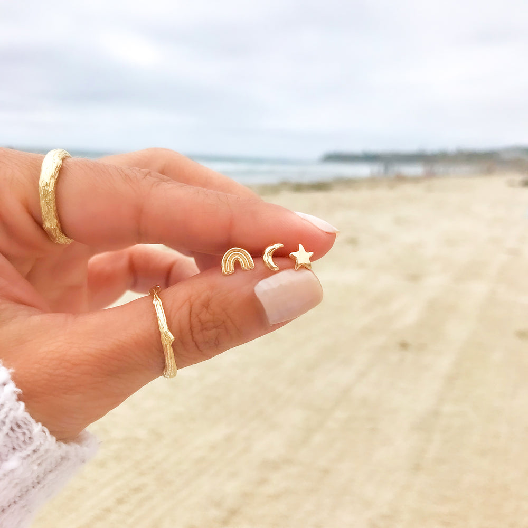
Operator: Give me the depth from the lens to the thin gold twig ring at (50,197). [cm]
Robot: Its depth is about 12.8cm.
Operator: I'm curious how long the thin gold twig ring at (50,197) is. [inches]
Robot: I'd say 0.8in.
